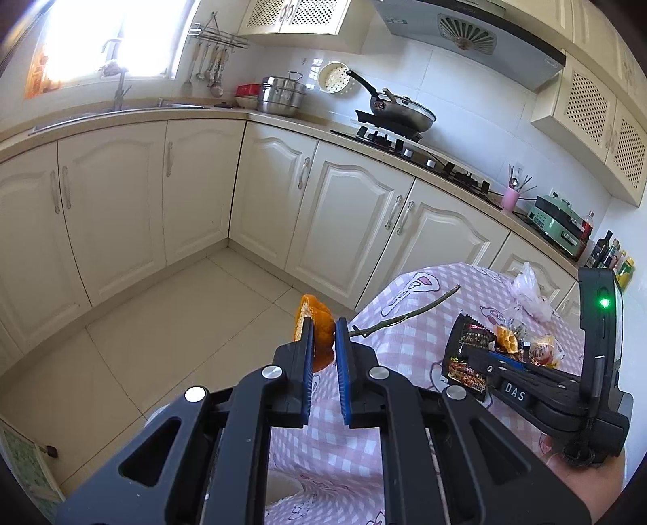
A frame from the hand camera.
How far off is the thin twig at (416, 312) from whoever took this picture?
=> The depth is 0.247 m.
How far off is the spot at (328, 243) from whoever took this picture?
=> The depth is 1.084 m.
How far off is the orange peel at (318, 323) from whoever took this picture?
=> The depth is 0.118 m.
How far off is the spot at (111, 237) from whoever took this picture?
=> The depth is 0.668 m.
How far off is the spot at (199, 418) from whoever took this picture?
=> The depth is 0.052 m.
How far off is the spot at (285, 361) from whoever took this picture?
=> The depth is 0.087 m.
